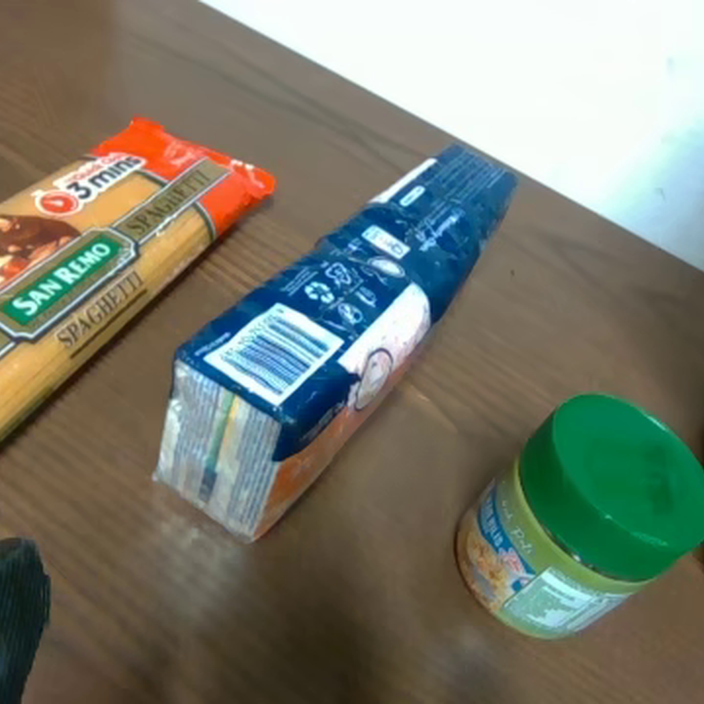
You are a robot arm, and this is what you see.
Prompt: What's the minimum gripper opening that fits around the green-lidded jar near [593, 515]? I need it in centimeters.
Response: About 6.2 centimeters

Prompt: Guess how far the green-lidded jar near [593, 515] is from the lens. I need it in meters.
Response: About 0.211 meters

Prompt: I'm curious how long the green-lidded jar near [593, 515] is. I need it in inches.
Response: About 4.0 inches

